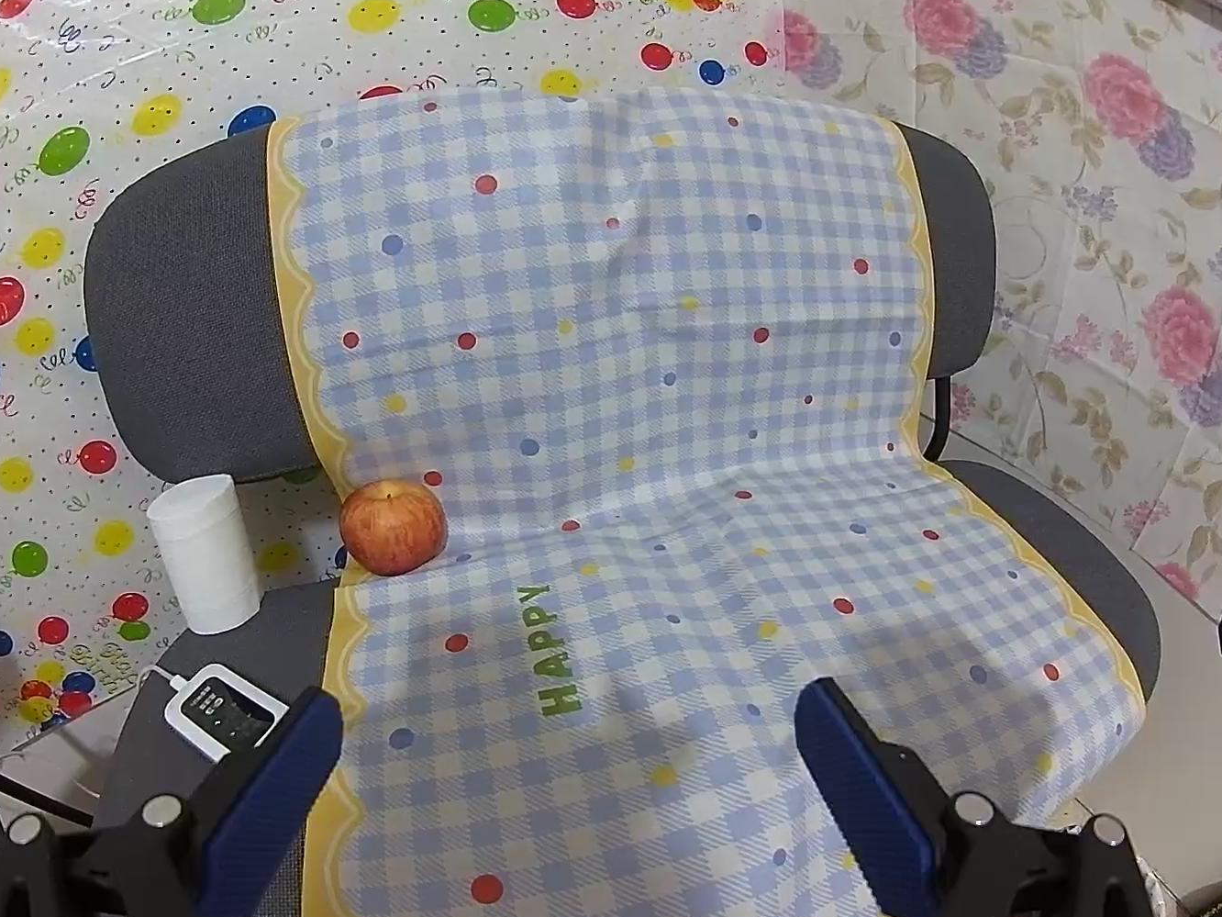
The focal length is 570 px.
- If a scanner swept across the photo starting from its right edge, which would it reach first, the red apple or the white paper cup?
- The red apple
- Would someone who claims the white paper cup lies right of the image centre be mistaken?
- Yes
- If a grasp were aimed at the exact centre of this view, on which side of the red apple would the gripper close, left or right?
- Right
